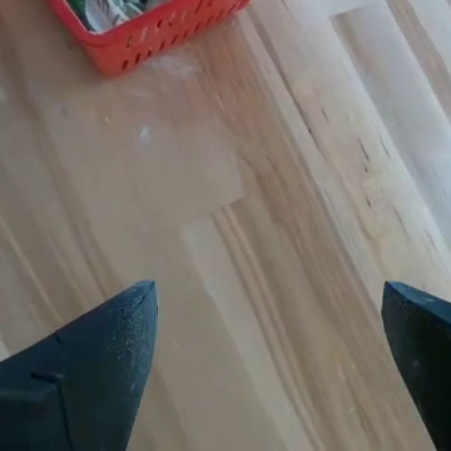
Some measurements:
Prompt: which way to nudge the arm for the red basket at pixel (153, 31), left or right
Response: Left, judging by the image.

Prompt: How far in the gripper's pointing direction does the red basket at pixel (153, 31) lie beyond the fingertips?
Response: Still 9.3 cm.

